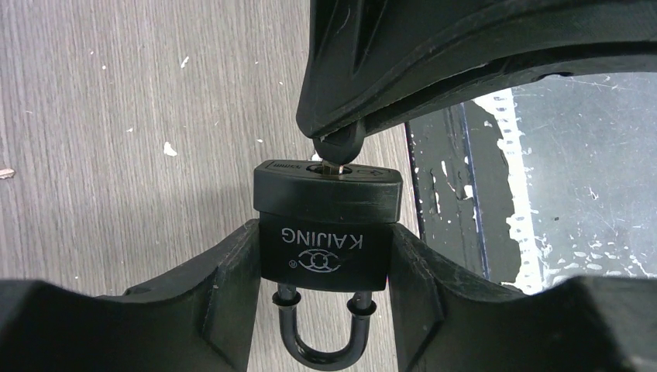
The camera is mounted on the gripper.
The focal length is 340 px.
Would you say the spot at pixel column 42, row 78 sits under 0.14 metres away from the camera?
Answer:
No
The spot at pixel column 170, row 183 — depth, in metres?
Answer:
I'd estimate 0.230 metres.
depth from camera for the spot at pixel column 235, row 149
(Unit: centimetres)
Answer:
It's about 24.6 centimetres away.
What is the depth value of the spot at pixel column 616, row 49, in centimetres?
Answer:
6.7 centimetres or so.
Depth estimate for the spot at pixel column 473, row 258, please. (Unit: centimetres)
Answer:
It's 30.7 centimetres away.
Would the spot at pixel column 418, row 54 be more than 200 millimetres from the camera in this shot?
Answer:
No
